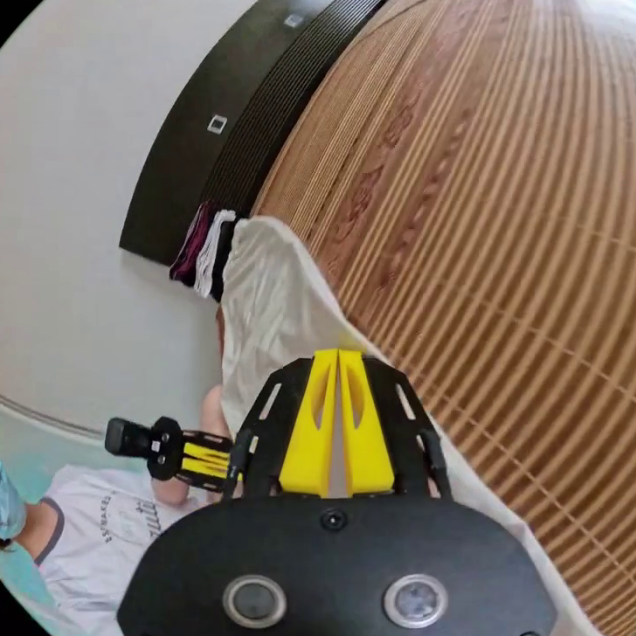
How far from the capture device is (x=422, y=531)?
3.7 cm

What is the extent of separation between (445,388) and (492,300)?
5.6 cm

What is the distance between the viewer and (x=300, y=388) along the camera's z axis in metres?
0.090

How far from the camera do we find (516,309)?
0.332 feet

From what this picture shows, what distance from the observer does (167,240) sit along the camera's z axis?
97.3 centimetres

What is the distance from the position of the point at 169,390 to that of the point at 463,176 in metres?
1.517

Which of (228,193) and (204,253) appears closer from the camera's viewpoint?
(204,253)

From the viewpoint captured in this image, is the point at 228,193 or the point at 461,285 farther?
the point at 228,193

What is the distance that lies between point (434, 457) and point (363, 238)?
200mm

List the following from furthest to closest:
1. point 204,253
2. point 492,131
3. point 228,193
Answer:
point 228,193 → point 204,253 → point 492,131

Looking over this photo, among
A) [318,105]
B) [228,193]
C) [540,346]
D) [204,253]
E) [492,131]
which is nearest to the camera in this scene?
[540,346]

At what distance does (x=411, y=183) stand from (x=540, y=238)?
12.4 centimetres

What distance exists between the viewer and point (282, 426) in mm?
75

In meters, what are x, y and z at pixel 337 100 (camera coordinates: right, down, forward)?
(0.031, -0.451, 0.397)

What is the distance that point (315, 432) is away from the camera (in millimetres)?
73

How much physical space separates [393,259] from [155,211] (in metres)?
1.145

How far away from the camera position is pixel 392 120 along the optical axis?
0.230m

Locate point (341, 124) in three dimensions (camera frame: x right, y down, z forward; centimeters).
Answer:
(3.3, -32.9, 34.5)

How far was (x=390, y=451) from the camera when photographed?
65mm

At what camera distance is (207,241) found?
701 millimetres

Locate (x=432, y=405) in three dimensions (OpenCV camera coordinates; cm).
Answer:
(6.6, 5.1, 12.7)

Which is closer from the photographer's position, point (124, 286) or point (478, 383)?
point (478, 383)
